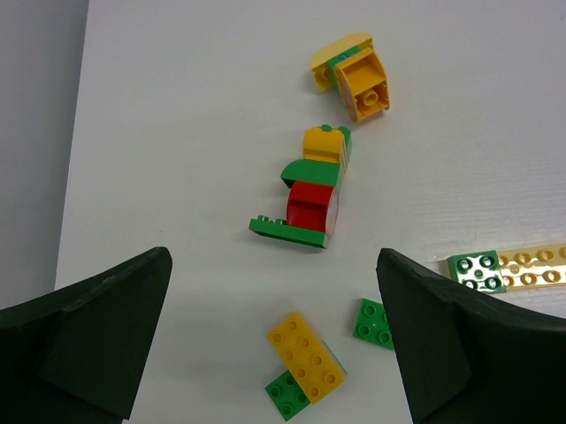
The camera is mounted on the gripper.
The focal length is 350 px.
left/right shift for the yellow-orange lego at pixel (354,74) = Right: 7 cm.
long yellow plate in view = Yes.
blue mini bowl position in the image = No blue mini bowl in view.
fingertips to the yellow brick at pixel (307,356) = 15 cm.
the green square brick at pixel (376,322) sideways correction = Right: 8 cm.
